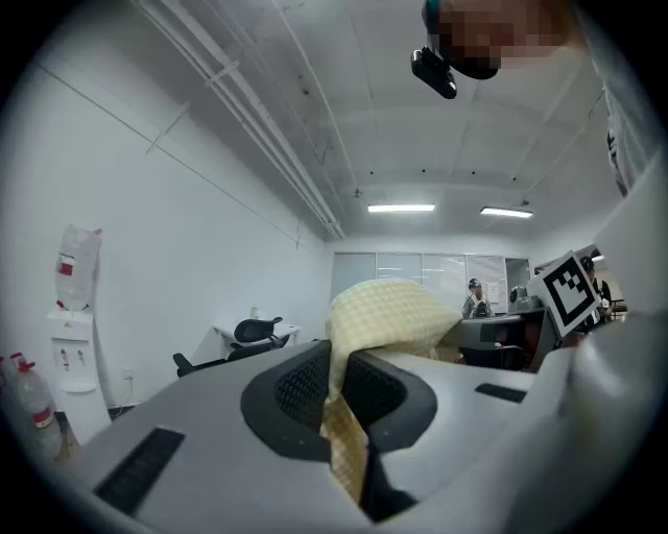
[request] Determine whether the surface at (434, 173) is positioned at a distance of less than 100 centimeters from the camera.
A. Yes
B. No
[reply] B
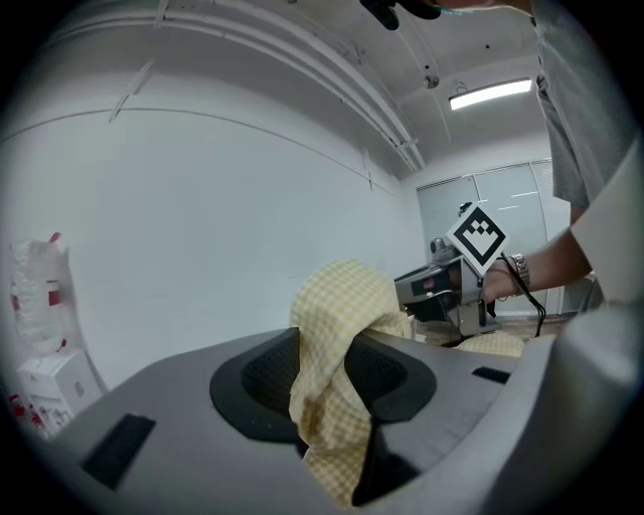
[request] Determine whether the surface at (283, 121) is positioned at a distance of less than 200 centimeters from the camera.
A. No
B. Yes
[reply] B
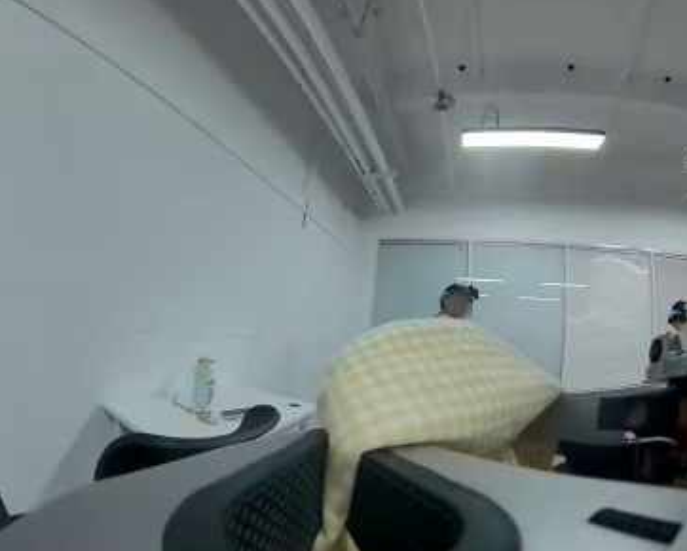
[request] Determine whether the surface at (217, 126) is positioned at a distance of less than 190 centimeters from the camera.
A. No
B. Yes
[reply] B
